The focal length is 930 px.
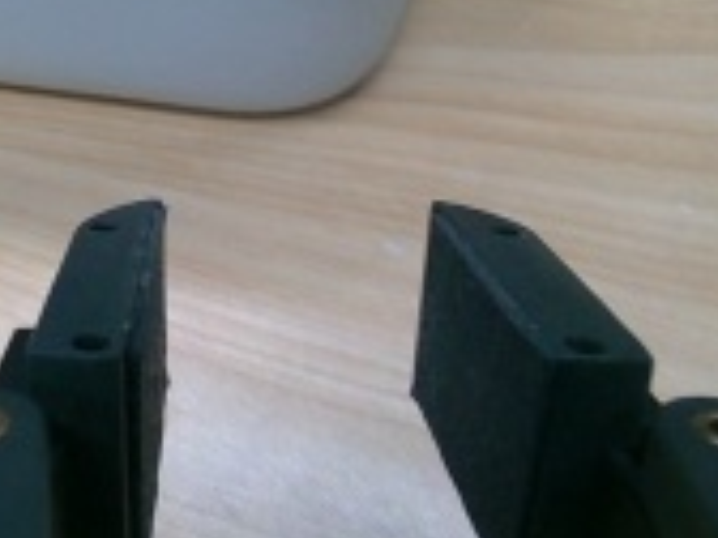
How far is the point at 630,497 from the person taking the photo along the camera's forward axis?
0.075m

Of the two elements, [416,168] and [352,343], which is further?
[416,168]

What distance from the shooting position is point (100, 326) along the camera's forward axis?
0.075 m

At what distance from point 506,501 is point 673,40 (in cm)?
16.3

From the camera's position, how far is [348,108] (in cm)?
20.1

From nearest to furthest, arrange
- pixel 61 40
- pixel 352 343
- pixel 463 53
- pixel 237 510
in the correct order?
pixel 237 510
pixel 352 343
pixel 61 40
pixel 463 53

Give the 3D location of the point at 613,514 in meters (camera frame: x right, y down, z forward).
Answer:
(0.020, 0.019, 0.078)

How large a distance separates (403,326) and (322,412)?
22mm

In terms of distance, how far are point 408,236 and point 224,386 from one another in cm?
4.6

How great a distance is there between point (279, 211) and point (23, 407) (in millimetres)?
114

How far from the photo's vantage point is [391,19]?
0.194m

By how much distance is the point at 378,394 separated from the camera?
0.501 ft

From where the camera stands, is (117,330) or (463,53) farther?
(463,53)

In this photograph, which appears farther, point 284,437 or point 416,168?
point 416,168

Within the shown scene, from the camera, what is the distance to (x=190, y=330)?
0.527 ft

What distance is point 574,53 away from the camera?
215 millimetres

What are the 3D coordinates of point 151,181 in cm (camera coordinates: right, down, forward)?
(-4.3, -1.8, 18.6)

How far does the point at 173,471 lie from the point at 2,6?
0.343ft

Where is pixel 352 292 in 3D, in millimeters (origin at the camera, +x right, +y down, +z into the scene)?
(-2, 4, 167)

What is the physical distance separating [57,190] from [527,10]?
118 millimetres

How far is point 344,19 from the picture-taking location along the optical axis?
179mm

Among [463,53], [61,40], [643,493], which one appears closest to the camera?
[643,493]

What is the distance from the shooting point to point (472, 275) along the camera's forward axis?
0.089 m
